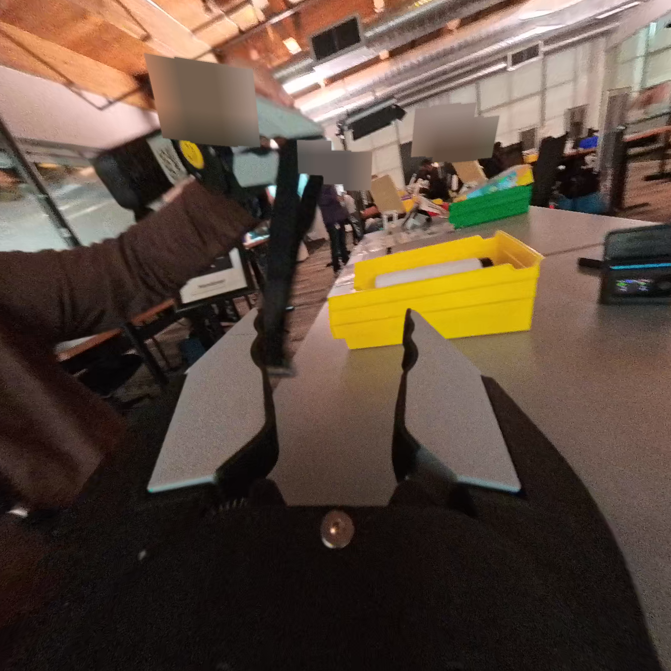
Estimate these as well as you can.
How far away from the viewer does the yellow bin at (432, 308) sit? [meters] 0.402
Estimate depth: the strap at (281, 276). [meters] 0.192
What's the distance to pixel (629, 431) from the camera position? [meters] 0.229
